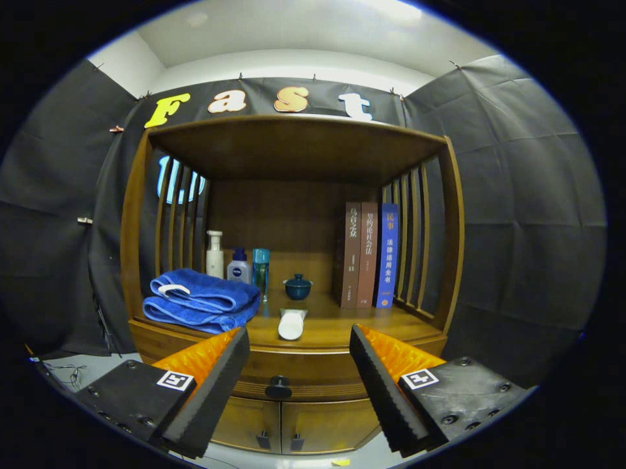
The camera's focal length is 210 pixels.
- Which has the larger distance to the camera, the white pump bottle located at column 214, row 254 or the bench located at column 334, row 324?
= white pump bottle
- Which has the larger distance to the camera, point column 321, row 236 or point column 446, row 204?
= point column 321, row 236
- Which has the larger distance to the camera, point column 323, row 136 or point column 462, row 289?
= point column 462, row 289
- Which has the larger distance to the camera, point column 407, row 155 or point column 400, row 193?
= point column 400, row 193
- What's the straight distance from the bench located at column 334, row 324 over to the white pump bottle located at column 214, row 254? In inches, please. Leave out the unit.
= 12.6
